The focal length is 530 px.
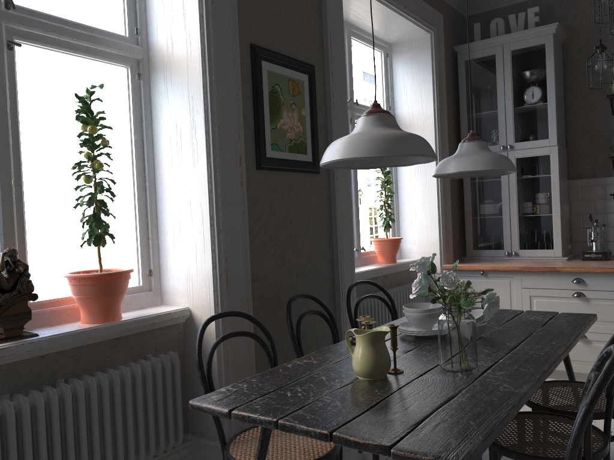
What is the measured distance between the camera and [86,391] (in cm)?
202

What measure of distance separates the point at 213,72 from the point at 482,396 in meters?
1.73

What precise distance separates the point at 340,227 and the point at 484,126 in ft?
6.98

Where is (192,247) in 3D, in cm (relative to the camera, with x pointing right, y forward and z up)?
(-63, 242, -8)

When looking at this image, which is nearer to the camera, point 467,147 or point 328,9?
point 467,147

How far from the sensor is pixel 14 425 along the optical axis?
177 centimetres

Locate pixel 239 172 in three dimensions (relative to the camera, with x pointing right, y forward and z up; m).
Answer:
(-0.42, 2.47, 0.27)

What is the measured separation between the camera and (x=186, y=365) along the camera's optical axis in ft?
8.16

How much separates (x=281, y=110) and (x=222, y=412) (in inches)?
65.6

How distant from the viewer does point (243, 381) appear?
6.09ft

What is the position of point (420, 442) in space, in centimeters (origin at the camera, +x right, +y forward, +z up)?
(22, 129, -52)

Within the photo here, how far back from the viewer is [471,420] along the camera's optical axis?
142 cm

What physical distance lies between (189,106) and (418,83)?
2.57 m

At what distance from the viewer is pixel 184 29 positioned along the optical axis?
7.84ft

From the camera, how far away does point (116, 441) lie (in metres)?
2.08

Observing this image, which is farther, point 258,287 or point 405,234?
point 405,234

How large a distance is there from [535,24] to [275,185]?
3.03m

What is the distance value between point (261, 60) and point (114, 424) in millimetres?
1780

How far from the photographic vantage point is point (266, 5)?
271cm

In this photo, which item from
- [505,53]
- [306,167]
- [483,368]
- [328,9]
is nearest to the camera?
[483,368]

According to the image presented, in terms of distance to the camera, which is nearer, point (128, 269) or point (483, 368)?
point (483, 368)

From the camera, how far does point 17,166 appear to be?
2.07m

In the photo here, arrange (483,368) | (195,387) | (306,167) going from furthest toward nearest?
(306,167)
(195,387)
(483,368)
